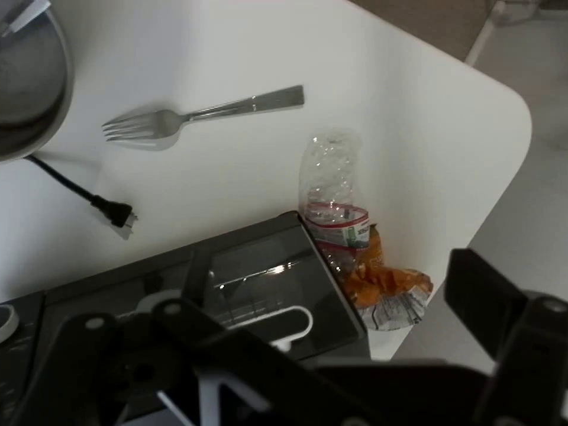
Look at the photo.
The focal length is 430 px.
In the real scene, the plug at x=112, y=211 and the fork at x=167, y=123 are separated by 11.1 centimetres, point to point.
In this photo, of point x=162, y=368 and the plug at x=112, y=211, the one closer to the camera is point x=162, y=368.
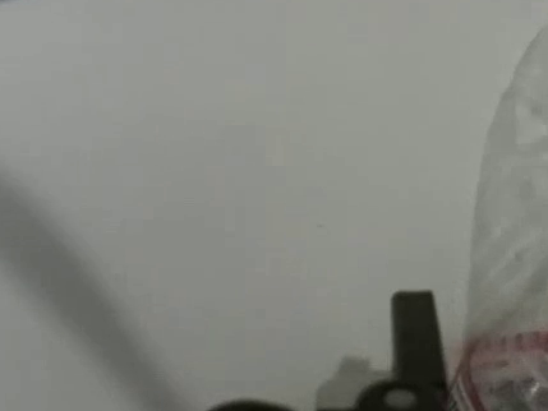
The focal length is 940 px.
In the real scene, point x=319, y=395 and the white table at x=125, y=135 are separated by 8.6 centimetres, point to point.
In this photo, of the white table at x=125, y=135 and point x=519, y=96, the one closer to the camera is the white table at x=125, y=135.
